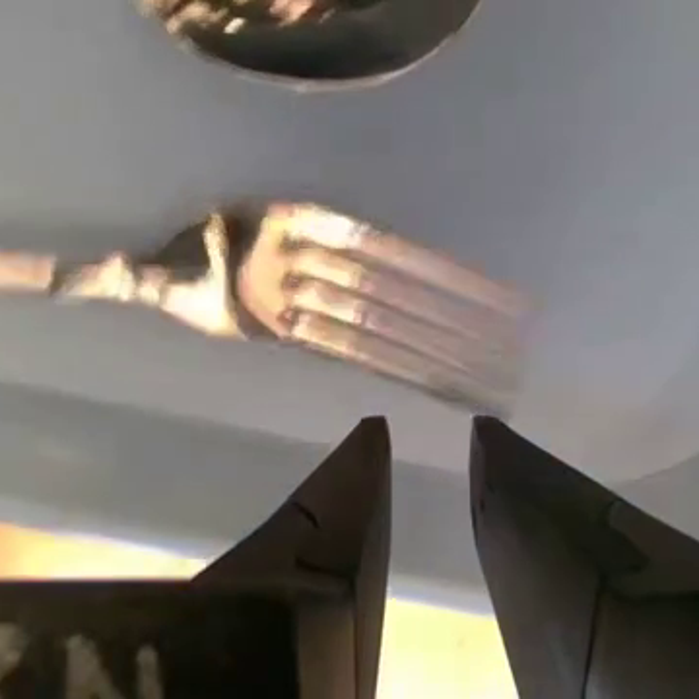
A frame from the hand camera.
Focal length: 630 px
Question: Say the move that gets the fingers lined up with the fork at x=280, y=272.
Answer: You'd go 2.5 centimeters left and 2.8 centimeters up.

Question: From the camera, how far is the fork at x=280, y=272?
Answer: Looks like 11.8 centimeters.

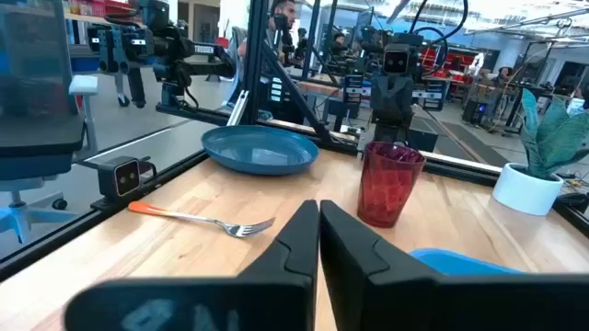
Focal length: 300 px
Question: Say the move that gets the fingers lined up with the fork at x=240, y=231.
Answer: You'd go 7.8 centimeters left and 15.5 centimeters down.

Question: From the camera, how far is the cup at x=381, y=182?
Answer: Looks like 43.2 centimeters.

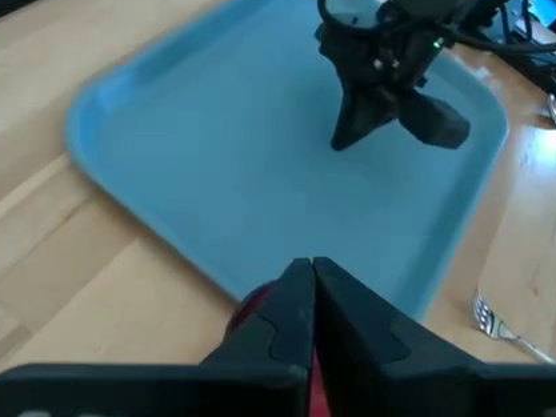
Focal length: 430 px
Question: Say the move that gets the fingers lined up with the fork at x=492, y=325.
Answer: You'd go 21.0 centimeters right and 20.1 centimeters down.

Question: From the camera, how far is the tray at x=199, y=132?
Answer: Looks like 41.2 centimeters.

